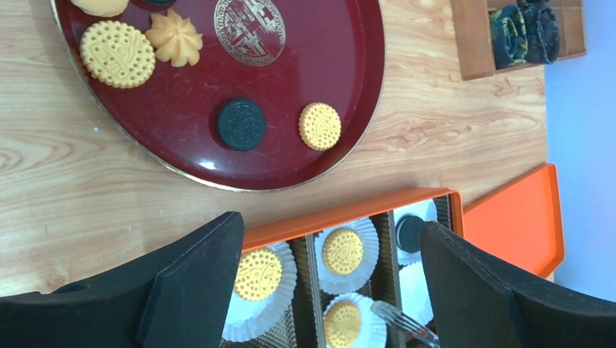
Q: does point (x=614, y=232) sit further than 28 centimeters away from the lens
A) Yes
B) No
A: A) Yes
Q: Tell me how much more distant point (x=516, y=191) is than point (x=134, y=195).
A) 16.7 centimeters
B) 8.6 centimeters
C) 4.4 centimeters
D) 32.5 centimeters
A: D) 32.5 centimeters
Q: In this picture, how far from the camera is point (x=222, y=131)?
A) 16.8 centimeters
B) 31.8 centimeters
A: B) 31.8 centimeters
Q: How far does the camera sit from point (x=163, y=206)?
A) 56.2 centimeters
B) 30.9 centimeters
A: B) 30.9 centimeters
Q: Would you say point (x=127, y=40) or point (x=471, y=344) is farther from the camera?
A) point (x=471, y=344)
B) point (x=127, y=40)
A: B) point (x=127, y=40)
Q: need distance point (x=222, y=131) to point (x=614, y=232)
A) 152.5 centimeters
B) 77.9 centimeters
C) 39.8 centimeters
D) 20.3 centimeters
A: B) 77.9 centimeters
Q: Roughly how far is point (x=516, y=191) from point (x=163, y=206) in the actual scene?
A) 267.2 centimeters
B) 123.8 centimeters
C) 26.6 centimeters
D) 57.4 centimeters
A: D) 57.4 centimeters
